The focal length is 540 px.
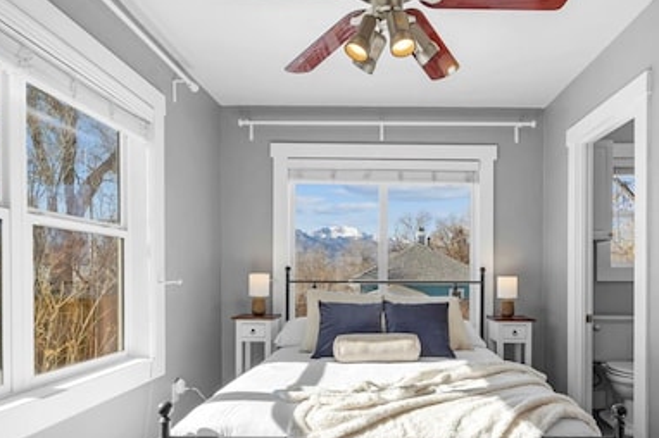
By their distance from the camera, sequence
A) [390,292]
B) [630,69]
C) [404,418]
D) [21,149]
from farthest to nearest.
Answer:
[390,292] > [630,69] > [21,149] > [404,418]

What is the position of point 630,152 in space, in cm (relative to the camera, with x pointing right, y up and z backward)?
(232, 51, -399)

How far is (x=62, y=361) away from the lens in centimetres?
256

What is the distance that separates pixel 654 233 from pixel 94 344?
285cm

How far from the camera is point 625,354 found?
12.1 ft

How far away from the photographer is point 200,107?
417cm

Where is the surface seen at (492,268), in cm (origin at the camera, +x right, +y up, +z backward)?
(134, -40, -427)

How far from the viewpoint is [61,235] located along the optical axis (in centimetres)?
261

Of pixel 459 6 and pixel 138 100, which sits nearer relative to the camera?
pixel 459 6

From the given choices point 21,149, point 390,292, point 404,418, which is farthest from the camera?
point 390,292

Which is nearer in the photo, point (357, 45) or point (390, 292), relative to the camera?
point (357, 45)

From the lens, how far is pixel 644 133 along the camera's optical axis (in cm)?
261

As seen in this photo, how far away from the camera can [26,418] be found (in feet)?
6.78

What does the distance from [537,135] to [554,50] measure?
1.22 meters

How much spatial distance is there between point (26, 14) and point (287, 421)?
1770mm

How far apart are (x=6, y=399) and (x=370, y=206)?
9.65 feet

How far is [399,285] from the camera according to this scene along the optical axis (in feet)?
14.3

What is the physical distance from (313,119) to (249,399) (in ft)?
9.12

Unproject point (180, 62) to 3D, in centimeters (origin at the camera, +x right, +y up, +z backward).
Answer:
(-93, 97, -369)

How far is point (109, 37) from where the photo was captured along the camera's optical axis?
2.86 meters

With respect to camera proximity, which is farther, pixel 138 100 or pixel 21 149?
pixel 138 100

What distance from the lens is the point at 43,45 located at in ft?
7.61

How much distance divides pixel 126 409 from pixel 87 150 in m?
1.34
